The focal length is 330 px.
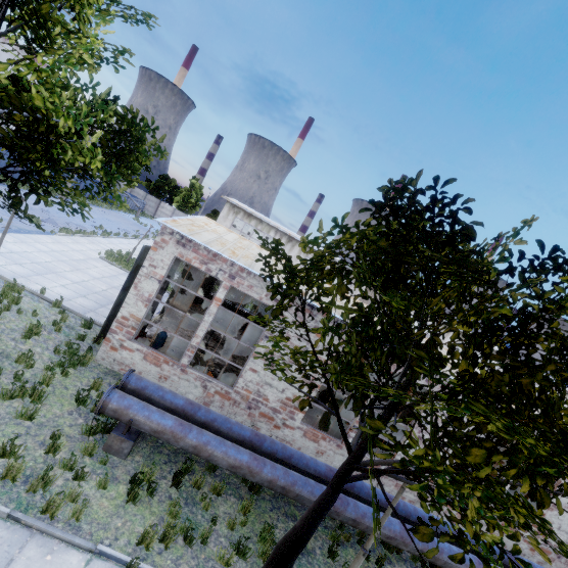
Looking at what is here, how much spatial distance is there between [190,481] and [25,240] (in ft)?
54.5

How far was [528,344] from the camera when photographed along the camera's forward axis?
3.57 meters

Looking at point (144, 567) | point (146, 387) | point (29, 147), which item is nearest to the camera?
point (144, 567)

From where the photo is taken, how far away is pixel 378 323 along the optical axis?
4897 millimetres

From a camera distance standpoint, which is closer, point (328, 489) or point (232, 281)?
point (328, 489)

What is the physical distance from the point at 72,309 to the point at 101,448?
721 cm

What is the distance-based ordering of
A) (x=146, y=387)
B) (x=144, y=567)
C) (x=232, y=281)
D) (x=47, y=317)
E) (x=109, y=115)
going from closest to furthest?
(x=144, y=567) < (x=109, y=115) < (x=146, y=387) < (x=232, y=281) < (x=47, y=317)

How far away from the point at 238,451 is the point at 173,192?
66733 mm

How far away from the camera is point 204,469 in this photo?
854cm

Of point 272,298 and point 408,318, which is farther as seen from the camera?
point 272,298

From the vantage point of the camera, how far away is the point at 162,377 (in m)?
10.8

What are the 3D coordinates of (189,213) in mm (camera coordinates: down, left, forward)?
(-14351, 19144, 66636)

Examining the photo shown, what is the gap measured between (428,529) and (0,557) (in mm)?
6190

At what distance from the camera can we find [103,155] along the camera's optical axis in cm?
743

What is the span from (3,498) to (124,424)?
250cm

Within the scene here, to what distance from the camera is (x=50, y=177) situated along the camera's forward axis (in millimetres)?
7580

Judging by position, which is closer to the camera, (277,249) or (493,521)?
(493,521)

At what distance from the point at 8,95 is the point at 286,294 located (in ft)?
20.3

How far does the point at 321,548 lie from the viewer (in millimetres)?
8095

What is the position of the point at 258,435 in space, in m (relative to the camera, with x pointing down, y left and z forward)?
(4.19, 0.69, 8.96)

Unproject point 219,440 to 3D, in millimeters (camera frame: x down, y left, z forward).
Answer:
(3794, 1565, 7859)

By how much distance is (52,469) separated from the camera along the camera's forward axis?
5.97 metres

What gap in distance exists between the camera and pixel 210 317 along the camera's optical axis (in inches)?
419
